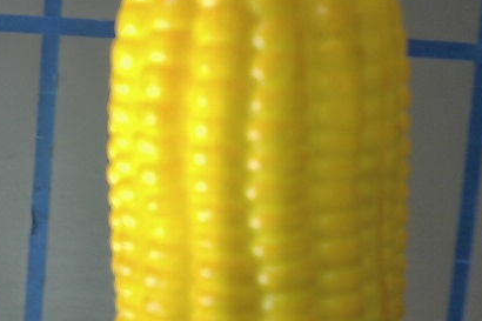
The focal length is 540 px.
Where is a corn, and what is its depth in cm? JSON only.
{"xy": [258, 107], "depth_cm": 8.4}
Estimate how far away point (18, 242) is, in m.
0.306
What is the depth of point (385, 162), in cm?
9.1
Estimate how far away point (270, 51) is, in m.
0.084
